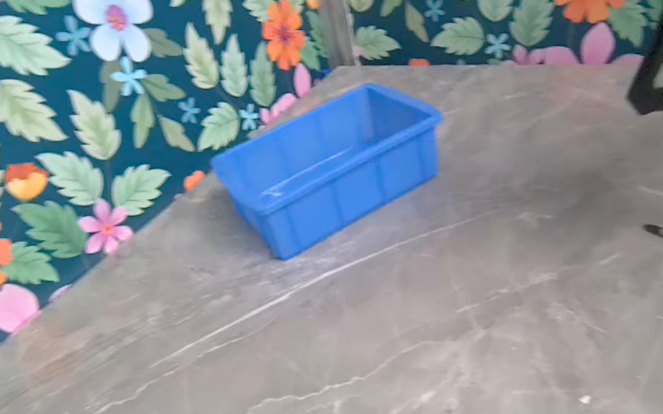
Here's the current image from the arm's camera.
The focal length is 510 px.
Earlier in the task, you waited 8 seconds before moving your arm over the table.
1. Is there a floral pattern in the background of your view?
Yes, the background has a pattern of flowers and leaves.
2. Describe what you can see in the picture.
An empty blue plastic bin sits on a grey marble-patterned surface, with dark teal floral wallpaper behind it and parts of dark objects at the right edge.
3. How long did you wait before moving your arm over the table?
I waited 8 seconds before moving my arm over the table.
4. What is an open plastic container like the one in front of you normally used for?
It is normally used for storing and sorting small items or parts.
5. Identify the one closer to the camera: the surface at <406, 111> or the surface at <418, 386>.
The surface at <418, 386> is the nearer one.
